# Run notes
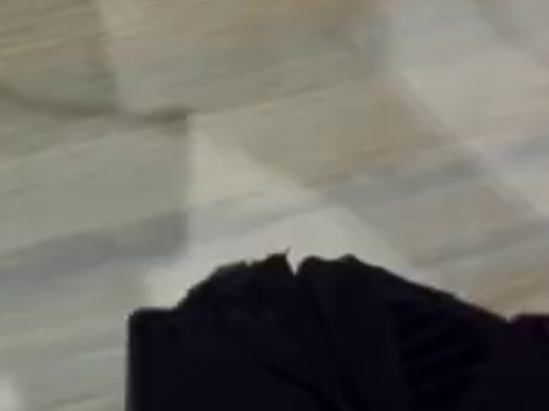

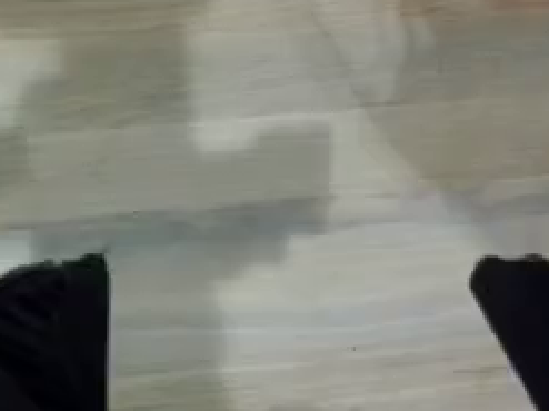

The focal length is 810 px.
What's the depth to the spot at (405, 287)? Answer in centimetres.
Around 47.7 cm.

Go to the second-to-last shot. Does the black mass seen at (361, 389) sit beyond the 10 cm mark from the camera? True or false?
true

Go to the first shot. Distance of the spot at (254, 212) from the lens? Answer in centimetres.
I'd say 43.7 cm.

